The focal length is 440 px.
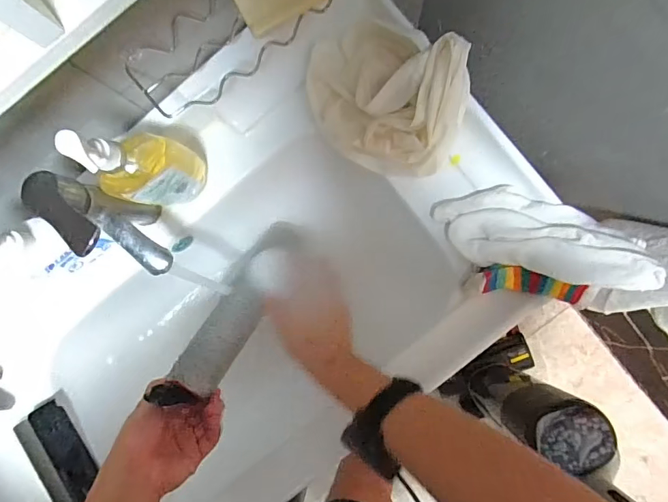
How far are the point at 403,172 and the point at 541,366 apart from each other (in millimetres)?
1010

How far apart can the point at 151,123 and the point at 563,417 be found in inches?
27.47

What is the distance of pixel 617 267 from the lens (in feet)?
1.545

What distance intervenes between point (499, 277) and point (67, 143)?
0.455m

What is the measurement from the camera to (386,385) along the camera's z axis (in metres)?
0.437

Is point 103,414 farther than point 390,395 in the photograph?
Yes

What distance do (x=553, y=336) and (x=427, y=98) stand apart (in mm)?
1061

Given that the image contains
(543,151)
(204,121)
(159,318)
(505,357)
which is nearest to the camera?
(204,121)

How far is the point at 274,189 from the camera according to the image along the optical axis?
0.660 metres

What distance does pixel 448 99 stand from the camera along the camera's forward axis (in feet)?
1.639

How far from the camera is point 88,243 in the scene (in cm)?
37.2

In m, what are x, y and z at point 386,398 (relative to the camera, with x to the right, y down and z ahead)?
(0.054, 0.152, 0.456)

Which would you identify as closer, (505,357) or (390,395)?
(390,395)

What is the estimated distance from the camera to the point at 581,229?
0.487 metres

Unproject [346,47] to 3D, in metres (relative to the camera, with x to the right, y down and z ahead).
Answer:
(0.016, -0.256, 0.556)

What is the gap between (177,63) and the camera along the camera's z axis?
473 millimetres

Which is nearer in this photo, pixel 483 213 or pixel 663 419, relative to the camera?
pixel 483 213

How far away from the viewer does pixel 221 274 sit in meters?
0.687

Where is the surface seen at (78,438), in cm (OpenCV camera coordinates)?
(-35.0, 25.7, 60.6)

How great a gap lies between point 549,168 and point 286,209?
50.5 centimetres

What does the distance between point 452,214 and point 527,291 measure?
0.125 meters

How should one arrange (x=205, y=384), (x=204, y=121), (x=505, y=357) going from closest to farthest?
(x=205, y=384) < (x=204, y=121) < (x=505, y=357)

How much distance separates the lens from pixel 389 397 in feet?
1.493
